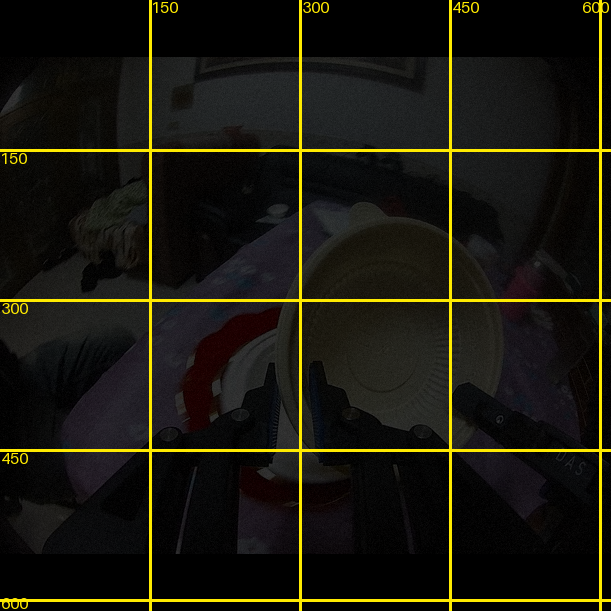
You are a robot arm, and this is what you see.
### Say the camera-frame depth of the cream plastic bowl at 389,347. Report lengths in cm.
Roughly 15.0 centimeters.

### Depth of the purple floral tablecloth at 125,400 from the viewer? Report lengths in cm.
Roughly 18.6 centimeters.

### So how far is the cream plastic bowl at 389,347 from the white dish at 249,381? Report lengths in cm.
Roughly 11.0 centimeters.

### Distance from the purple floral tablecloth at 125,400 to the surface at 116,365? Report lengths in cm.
Roughly 5.2 centimeters.

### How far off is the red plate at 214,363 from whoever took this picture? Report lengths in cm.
Roughly 21.0 centimeters.

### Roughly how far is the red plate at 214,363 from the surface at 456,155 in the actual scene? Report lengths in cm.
Roughly 189.8 centimeters.

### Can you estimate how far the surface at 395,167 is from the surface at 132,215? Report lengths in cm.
Roughly 180.8 centimeters.

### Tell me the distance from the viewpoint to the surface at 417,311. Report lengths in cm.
Roughly 15.0 centimeters.

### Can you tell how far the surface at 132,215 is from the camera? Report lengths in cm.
Roughly 124.8 centimeters.

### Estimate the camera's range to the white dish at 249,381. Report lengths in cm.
Roughly 18.0 centimeters.

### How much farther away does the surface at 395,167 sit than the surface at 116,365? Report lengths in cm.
Roughly 105.3 centimeters.

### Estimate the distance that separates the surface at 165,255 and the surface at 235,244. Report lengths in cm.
Roughly 45.3 centimeters.

